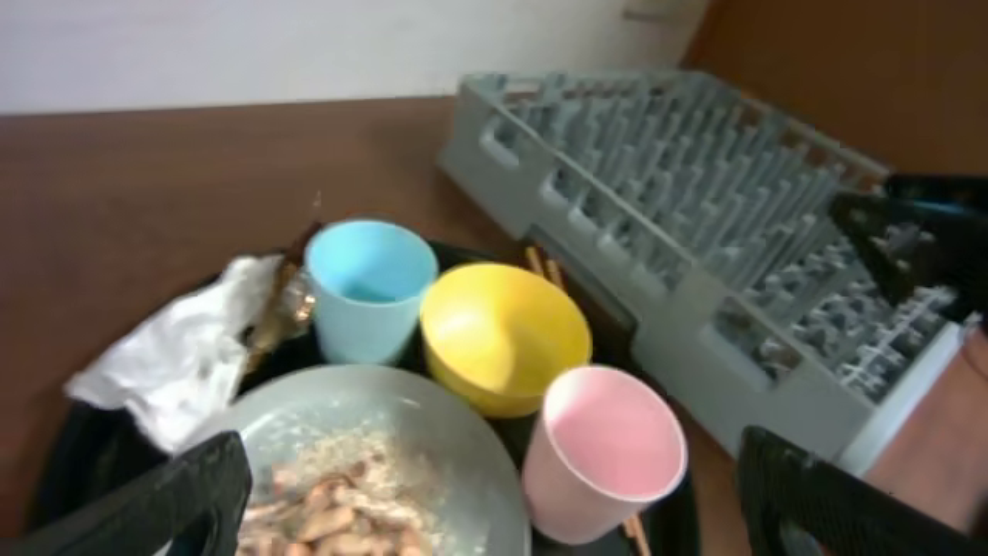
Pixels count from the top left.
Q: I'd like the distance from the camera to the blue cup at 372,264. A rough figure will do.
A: 340 millimetres
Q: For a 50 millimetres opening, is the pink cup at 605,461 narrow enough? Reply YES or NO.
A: NO
